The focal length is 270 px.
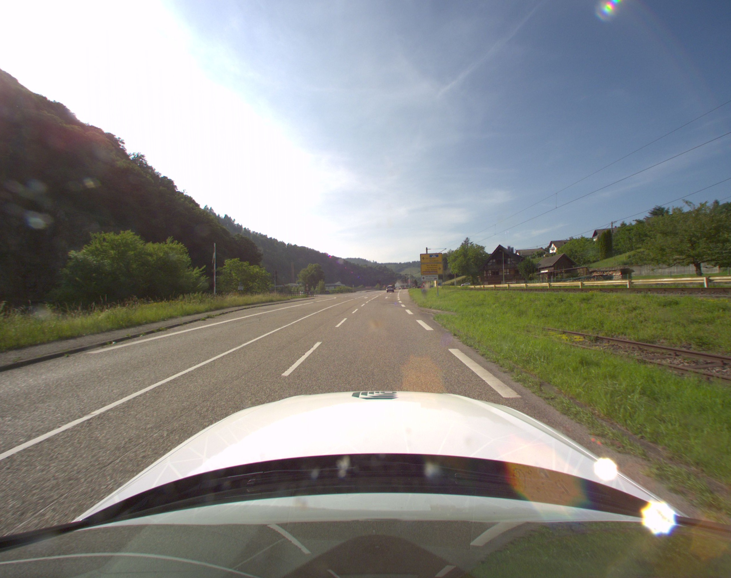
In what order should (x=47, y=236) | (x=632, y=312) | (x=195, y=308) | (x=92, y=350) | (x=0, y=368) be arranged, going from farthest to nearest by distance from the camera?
(x=47, y=236) → (x=195, y=308) → (x=632, y=312) → (x=92, y=350) → (x=0, y=368)

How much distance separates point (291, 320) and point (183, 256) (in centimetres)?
2079

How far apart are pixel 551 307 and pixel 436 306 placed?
25.9 ft

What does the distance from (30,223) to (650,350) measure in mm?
98039

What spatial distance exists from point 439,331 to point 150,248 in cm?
2766

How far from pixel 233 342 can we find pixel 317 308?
1102cm

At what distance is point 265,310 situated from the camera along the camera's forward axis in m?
17.4

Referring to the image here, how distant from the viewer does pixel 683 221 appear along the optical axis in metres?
22.6

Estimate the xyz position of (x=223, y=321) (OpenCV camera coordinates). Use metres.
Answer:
(-6.42, 1.45, 11.96)

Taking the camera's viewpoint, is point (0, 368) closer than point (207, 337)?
Yes

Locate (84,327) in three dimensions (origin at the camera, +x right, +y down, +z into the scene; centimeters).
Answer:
(-891, 122, 852)

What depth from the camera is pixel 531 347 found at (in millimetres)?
5416

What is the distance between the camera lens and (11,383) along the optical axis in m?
4.25

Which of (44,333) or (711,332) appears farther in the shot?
(44,333)

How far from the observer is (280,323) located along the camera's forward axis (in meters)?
11.2

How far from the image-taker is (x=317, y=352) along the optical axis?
6.31m

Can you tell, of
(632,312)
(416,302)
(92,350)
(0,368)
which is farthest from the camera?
(416,302)

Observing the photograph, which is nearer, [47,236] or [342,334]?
[342,334]

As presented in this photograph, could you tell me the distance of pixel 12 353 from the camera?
570 centimetres

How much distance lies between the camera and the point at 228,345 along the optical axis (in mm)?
6934

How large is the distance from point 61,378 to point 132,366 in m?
0.88

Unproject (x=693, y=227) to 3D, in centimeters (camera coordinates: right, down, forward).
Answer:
(2413, -439, 2041)

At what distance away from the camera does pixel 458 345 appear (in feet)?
22.5
